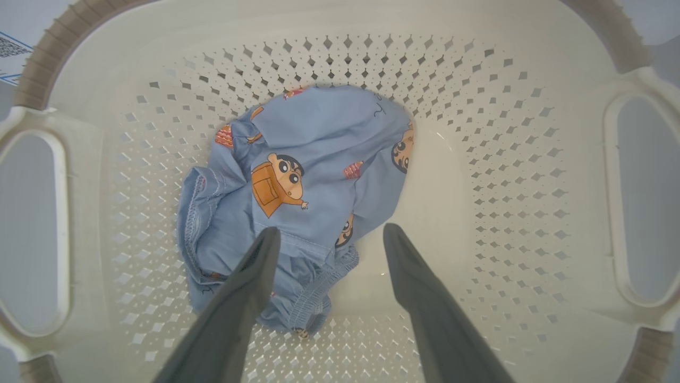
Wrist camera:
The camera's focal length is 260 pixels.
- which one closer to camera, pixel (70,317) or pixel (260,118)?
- pixel (70,317)
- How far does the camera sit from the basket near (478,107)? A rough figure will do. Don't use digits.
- seven inches
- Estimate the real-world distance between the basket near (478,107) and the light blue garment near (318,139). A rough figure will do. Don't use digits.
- five inches
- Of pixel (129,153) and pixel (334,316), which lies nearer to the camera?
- pixel (129,153)
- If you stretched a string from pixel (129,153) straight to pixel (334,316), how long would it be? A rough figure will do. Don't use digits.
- eight inches
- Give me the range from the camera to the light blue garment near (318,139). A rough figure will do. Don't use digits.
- eight inches
